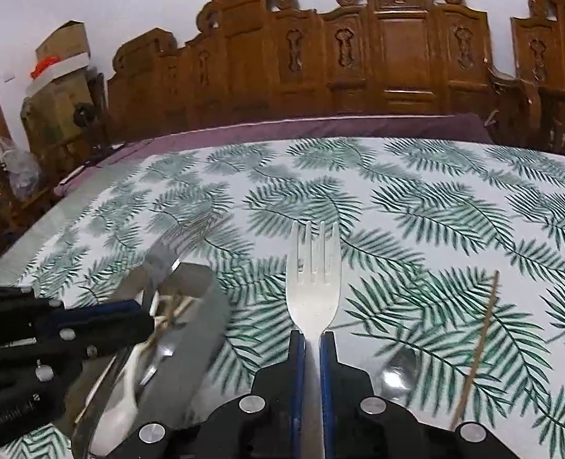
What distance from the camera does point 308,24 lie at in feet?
3.910

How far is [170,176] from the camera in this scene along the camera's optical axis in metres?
0.730

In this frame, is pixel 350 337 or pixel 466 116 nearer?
pixel 350 337

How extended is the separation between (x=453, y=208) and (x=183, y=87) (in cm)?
155.8

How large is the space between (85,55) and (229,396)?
2323 mm

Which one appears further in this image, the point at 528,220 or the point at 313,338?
the point at 528,220

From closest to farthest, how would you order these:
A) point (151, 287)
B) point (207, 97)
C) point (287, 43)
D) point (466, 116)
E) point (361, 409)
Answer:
1. point (361, 409)
2. point (151, 287)
3. point (466, 116)
4. point (287, 43)
5. point (207, 97)

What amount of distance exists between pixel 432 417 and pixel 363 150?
1.723ft

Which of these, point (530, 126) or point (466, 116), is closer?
point (530, 126)

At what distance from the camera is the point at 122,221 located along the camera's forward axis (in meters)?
0.590

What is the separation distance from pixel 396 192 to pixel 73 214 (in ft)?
2.533

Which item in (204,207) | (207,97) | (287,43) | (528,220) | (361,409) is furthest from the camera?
(207,97)

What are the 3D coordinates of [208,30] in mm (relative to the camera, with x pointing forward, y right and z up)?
(1366, -388, 1009)

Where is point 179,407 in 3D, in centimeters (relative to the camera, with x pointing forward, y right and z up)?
(23.1, -9.0, -14.6)

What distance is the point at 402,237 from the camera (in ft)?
1.225

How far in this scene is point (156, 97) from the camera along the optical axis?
1630mm

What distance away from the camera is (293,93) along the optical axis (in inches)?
52.39

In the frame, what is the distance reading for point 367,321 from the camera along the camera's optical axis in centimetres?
28.3

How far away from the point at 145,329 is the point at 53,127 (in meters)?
2.097

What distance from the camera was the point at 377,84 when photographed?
117.3 centimetres

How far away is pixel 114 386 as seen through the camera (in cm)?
26.2

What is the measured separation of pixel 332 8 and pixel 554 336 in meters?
1.420

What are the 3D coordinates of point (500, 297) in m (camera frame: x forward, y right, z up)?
(0.264, 0.219, -0.064)
